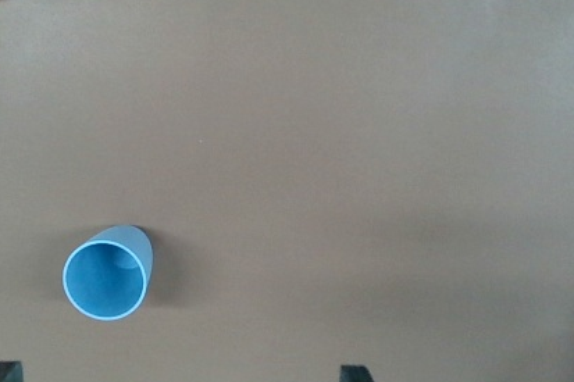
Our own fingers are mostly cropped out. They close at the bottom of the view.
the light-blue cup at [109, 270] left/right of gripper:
left
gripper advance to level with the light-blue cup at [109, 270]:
0.41 metres
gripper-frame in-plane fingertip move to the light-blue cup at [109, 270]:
left by 0.11 metres and down by 0.08 metres
